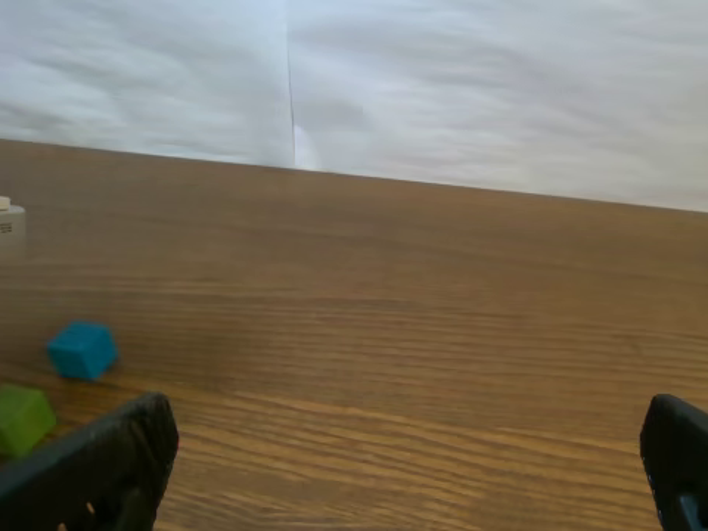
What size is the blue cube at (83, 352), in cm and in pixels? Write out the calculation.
Actual span ~ 4.3 cm
Opposite edges: (69, 324), (96, 378)
Apparent span = sqrt((96 - 69)**2 + (378 - 324)**2) = 60 px
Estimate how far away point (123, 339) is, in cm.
35.8
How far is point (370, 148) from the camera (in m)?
0.623
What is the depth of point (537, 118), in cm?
57.2
